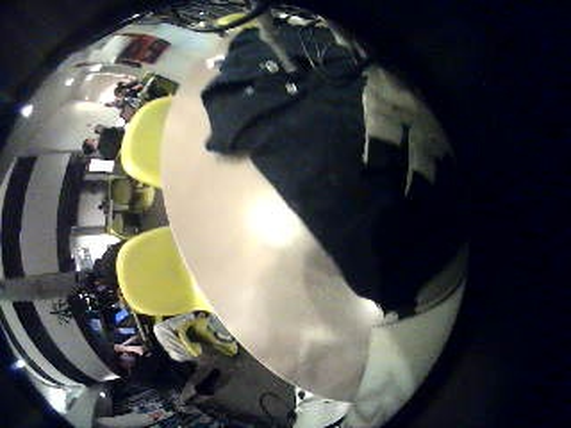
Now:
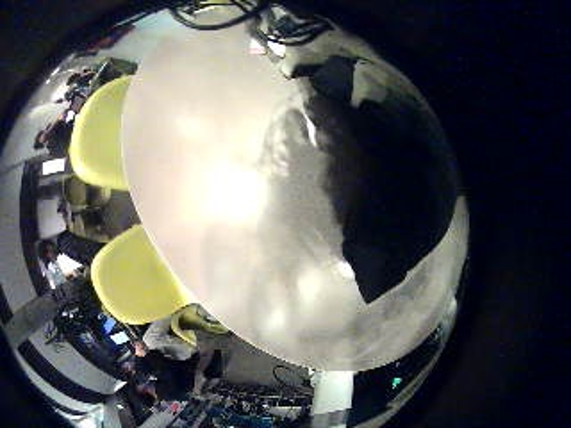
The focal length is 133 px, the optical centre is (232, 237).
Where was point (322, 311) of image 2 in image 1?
[292, 281]
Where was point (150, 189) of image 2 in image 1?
[173, 177]
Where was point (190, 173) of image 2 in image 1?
[196, 161]
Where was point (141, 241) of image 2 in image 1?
[168, 241]
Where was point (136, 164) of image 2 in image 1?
[167, 161]
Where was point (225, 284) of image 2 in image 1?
[207, 247]
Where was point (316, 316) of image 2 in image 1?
[286, 289]
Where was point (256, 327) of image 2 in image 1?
[228, 301]
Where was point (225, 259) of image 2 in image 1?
[209, 222]
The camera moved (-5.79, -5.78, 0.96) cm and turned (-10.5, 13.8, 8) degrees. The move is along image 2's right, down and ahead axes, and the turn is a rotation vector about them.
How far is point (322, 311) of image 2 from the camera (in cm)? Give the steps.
In image 1: (292, 281)
Lens distortion: too large to triangulate
Depth ≈ 9.8 cm
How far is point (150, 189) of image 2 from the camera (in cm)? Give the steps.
In image 1: (173, 177)
Lens distortion: too large to triangulate
Depth ≈ 14.0 cm
